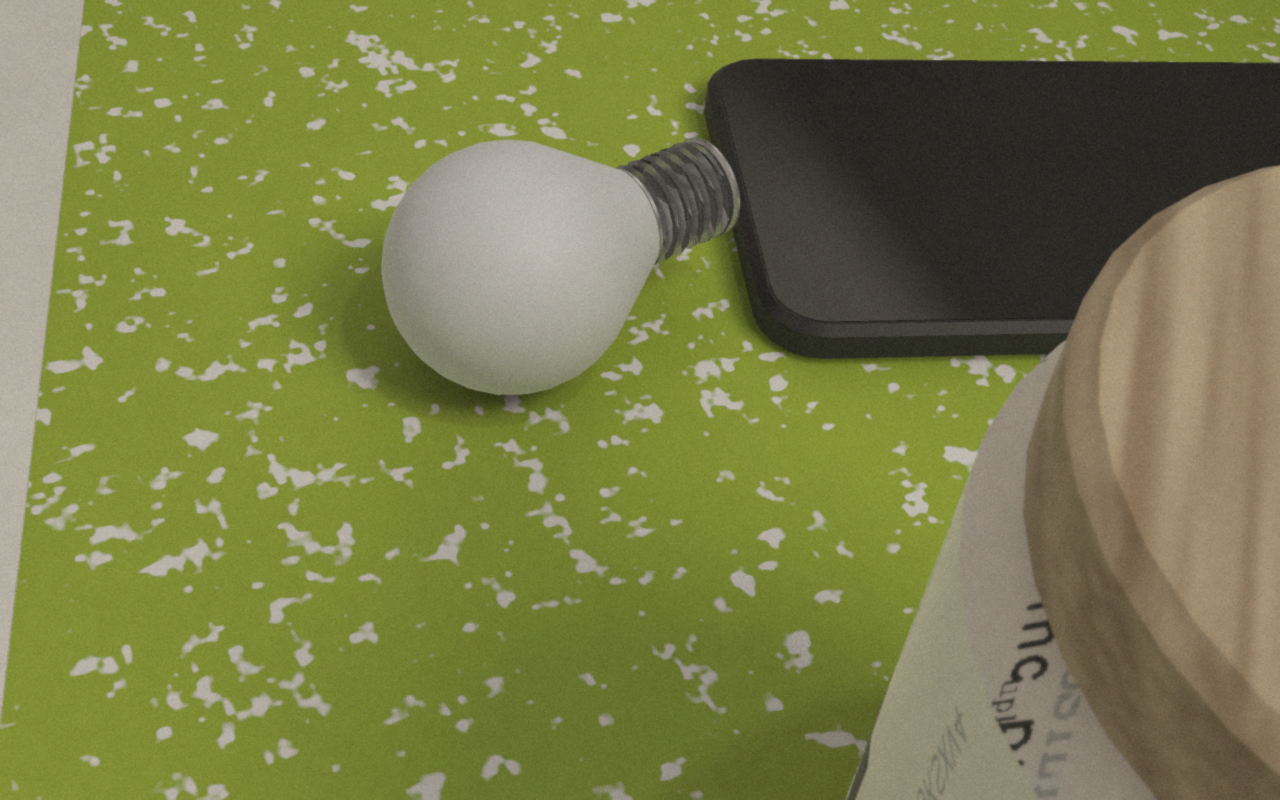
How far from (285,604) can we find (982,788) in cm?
13.1

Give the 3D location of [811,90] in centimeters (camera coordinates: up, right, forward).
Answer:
(5.8, 3.2, 31.7)

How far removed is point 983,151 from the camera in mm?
310

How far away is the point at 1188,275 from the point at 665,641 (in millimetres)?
122

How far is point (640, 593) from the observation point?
9.62 inches

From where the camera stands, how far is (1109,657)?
116mm

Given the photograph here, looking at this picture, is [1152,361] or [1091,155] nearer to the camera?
[1152,361]

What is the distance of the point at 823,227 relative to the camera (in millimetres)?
291

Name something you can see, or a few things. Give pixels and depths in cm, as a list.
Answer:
- bulb (540, 254): 24.1 cm

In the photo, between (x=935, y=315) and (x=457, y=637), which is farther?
(x=935, y=315)

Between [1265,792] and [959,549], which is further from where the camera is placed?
[959,549]

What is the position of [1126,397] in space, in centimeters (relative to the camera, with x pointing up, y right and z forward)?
(0.0, 3.5, 12.3)

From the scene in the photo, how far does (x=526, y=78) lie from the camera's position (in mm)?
324

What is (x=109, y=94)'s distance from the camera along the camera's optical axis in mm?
308

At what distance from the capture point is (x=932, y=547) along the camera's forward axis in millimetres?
256

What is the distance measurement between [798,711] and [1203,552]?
0.126 m

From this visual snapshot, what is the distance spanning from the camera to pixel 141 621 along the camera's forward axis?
0.763 feet

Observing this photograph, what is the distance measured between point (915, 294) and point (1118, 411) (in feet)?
0.530
